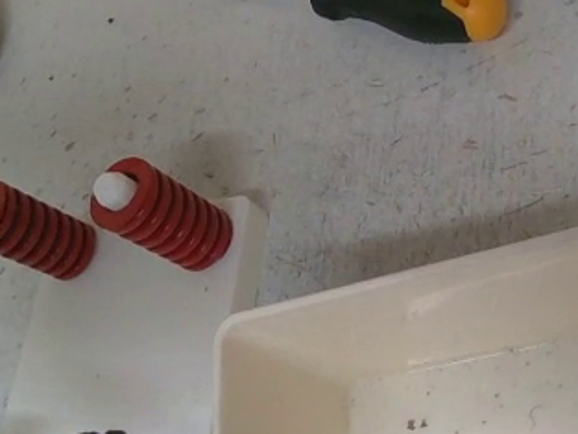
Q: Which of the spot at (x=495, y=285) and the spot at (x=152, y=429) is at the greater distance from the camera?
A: The spot at (x=152, y=429).
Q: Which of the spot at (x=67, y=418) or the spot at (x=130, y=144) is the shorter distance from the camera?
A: The spot at (x=67, y=418).
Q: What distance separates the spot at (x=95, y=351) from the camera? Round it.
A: Approximately 33 cm.
